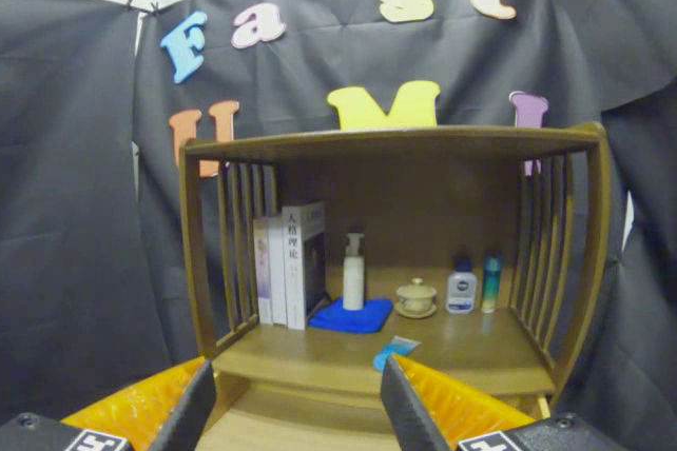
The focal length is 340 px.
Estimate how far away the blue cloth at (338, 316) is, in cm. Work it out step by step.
Actual size ≈ 15.3 cm
Edges: (312, 316), (387, 316)
Size in pixels = 387 - 312 = 75 px
Depth = focal length * actual size / size in pixels = 340 * 15.3 / 75 = 69.4 cm
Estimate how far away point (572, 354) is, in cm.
30.9
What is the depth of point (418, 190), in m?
0.692
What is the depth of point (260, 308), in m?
0.673
